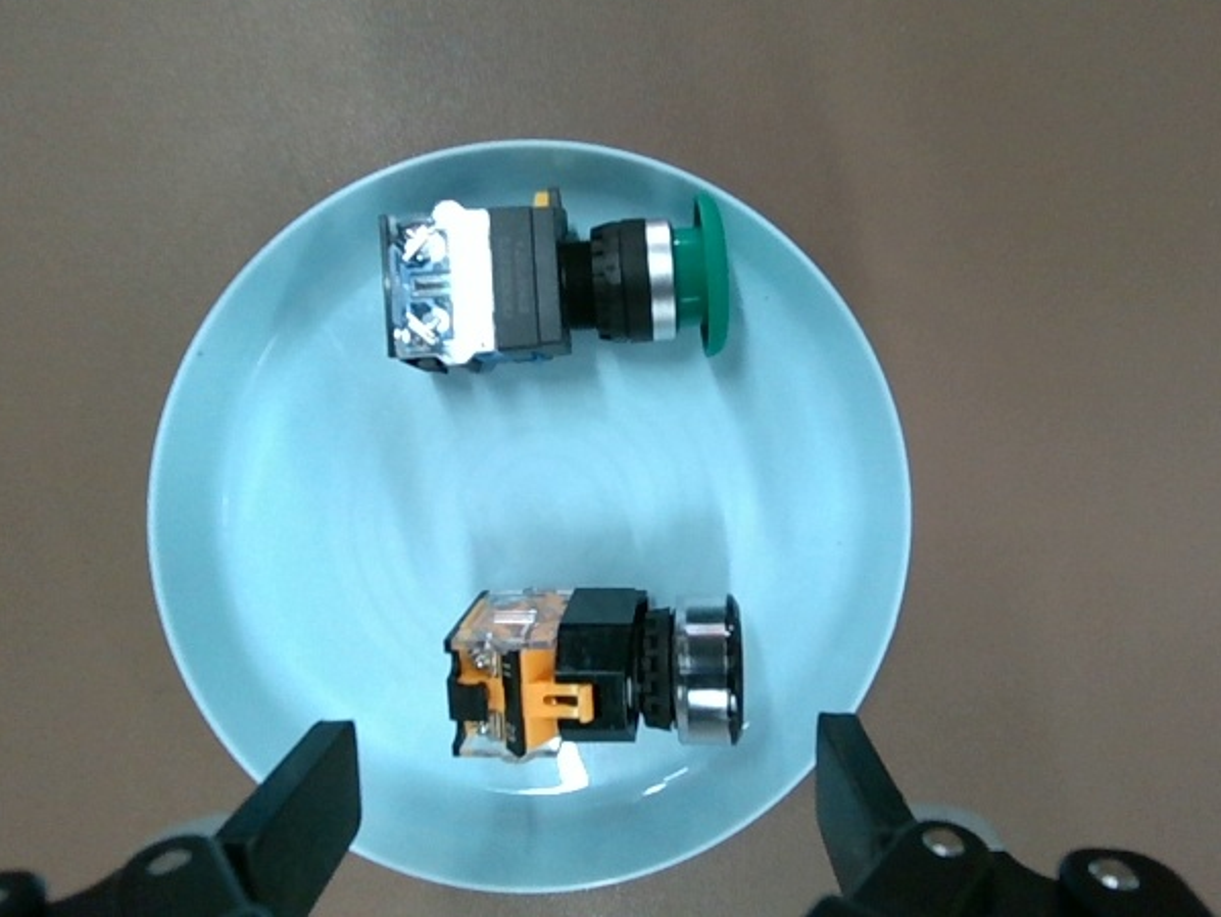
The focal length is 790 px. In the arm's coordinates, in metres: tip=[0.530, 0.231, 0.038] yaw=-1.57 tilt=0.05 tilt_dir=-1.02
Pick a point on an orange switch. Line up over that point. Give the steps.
Orange switch: pixel (593, 674)
Where the gripper would land: (592, 714)
Gap right in the image ≈ 0.001 m
Gap up in the image ≈ 0.009 m
Image right, in the arm's axes = (cos(yaw), sin(yaw)) = (cos(-1.57), sin(-1.57)) = (0.001, -1.000)
Image up, in the arm's axes = (-sin(yaw), cos(yaw)) = (1.000, 0.001)
Move = gap right * image right + gap up * image up = 0.001 * (0.001, -1.000) + 0.009 * (1.000, 0.001) = (0.009, -0.001) m
Goal = tip + move = (0.530, 0.231) + (0.009, -0.001) = (0.539, 0.230) m
Length of the move = sqrt(0.009^2 + (-0.001)^2) = 0.009 m
Lined up already (within 0.02 m)? 0.009 < 0.02, so yes
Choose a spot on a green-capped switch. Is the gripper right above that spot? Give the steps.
Green-capped switch: pixel (552, 280)
Where the gripper would land: (592, 714)
Gap right in the image ≈ -0.006 m
Gap up in the image ≈ 0.096 m
Image right, in the arm's axes = (cos(yaw), sin(yaw)) = (cos(-1.57), sin(-1.57)) = (0.001, -1.000)
Image up, in the arm's axes = (-sin(yaw), cos(yaw)) = (1.000, 0.001)
Move = gap right * image right + gap up * image up = -0.006 * (0.001, -1.000) + 0.096 * (1.000, 0.001) = (0.096, 0.006) m
Goal = tip + move = (0.530, 0.231) + (0.096, 0.006) = (0.626, 0.237) m
Length of the move = sqrt(0.096^2 + 0.006^2) = 0.096 m
Lined up (within 0.02 m)? 0.096 >= 0.02, so no
